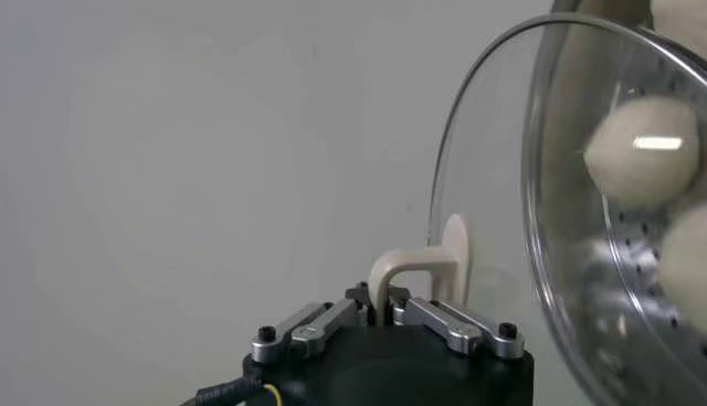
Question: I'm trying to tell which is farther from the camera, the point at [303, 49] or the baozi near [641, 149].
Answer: the point at [303, 49]

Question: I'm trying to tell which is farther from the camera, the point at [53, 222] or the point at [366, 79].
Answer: the point at [53, 222]

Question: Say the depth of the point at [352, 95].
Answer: 530 mm

